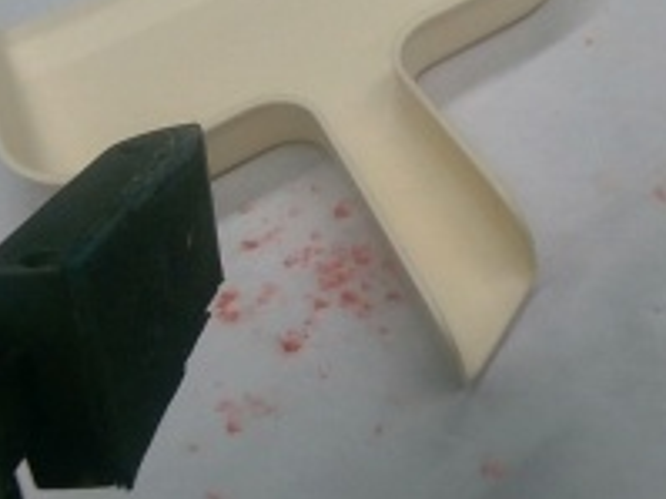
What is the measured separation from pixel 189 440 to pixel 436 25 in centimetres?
12.1

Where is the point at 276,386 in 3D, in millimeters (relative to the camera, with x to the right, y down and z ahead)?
(-12, 30, 166)

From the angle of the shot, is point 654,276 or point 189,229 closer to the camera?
point 189,229

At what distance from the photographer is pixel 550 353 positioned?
152mm

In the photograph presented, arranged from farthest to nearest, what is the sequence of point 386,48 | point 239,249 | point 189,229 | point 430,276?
1. point 386,48
2. point 239,249
3. point 430,276
4. point 189,229

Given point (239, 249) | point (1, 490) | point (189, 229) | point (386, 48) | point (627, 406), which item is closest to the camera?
point (1, 490)

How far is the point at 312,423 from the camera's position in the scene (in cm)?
15.9

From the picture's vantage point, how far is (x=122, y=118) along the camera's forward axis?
0.225 meters

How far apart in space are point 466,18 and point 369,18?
35 mm

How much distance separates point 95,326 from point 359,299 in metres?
0.097

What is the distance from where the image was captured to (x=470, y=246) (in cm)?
17.0

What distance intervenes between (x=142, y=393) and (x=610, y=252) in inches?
4.39

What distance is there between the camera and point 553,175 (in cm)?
17.3

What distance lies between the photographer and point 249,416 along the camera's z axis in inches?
6.46

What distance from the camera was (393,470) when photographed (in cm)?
14.9

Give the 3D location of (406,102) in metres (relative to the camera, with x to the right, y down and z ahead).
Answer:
(0.020, -0.040, 0.196)

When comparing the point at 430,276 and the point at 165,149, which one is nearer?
the point at 165,149

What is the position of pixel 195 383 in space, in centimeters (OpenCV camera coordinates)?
(-3.0, 3.0, 17.3)

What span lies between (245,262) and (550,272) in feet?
0.246

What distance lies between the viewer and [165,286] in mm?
95

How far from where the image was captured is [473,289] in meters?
0.164

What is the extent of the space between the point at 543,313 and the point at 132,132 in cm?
13.2

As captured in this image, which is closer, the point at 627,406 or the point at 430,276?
the point at 627,406
